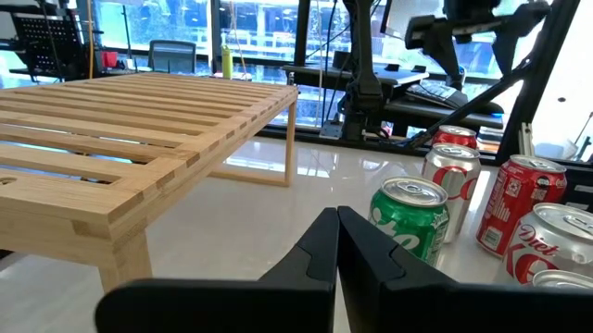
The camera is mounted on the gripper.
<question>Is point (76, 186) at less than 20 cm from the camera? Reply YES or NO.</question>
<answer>YES</answer>
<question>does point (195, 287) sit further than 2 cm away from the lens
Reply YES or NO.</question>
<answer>YES</answer>
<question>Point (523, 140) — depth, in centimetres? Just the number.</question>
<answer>67</answer>
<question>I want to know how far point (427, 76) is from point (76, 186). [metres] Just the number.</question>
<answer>1.68</answer>
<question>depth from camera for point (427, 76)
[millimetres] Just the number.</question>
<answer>1542</answer>
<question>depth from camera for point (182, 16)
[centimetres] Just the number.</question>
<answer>284</answer>
